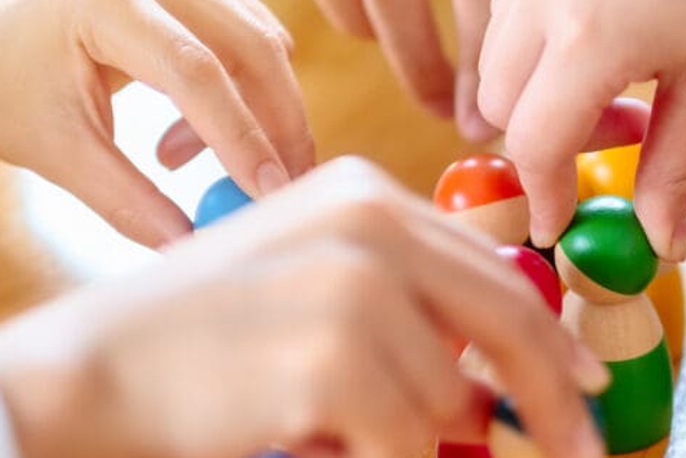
Question: If you measured the green wooden figure at <617, 319> with a tape, what would you get along its longest side? Roughly is fine. Reply in plain English.
Answer: Around 7 cm, longest side.

